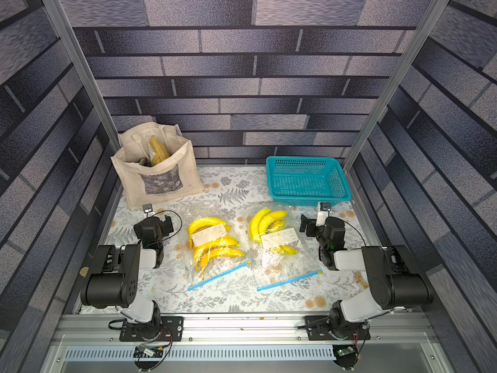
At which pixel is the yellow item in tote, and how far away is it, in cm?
(161, 152), 95.7 cm
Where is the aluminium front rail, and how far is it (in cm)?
(252, 329), 77.2 cm
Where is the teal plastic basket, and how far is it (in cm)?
(294, 181), 117.0 cm
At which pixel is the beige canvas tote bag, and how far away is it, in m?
(157, 164), 0.846 m
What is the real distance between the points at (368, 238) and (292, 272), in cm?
39.6
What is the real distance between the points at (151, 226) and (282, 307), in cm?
53.2
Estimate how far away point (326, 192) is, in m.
1.124
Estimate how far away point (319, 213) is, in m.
0.849
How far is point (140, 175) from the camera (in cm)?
88.5
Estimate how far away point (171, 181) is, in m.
0.954
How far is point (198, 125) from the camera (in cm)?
109.1
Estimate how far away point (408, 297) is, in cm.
45.1
